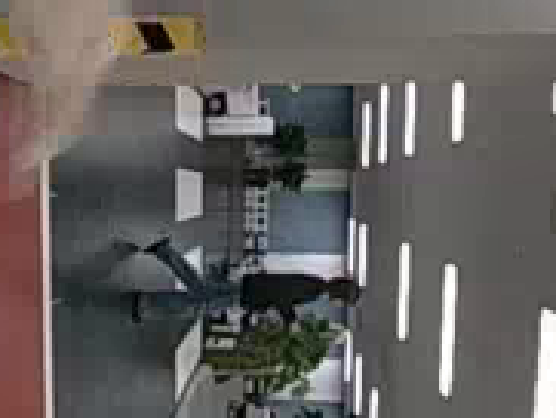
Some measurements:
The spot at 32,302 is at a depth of 2867 mm.
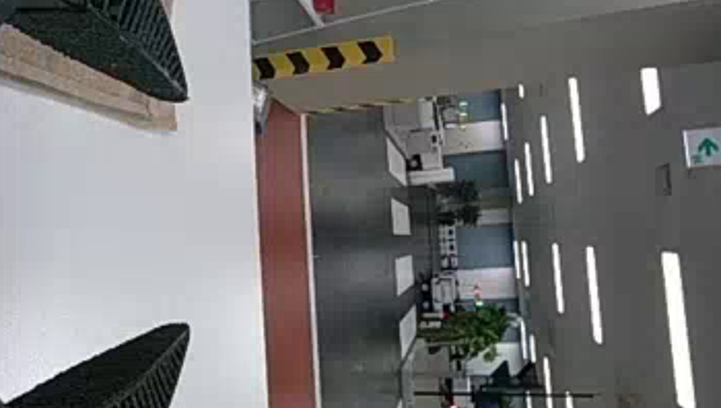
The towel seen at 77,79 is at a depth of 343 mm.
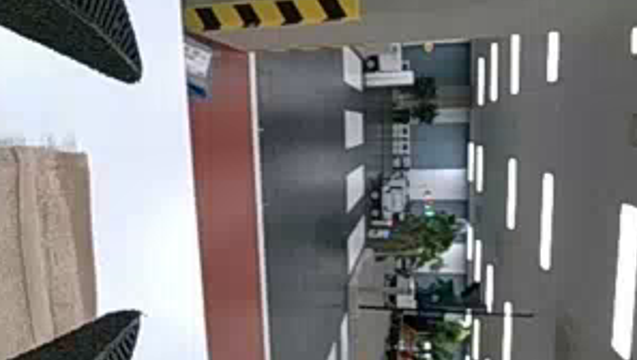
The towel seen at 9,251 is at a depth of 276 mm.
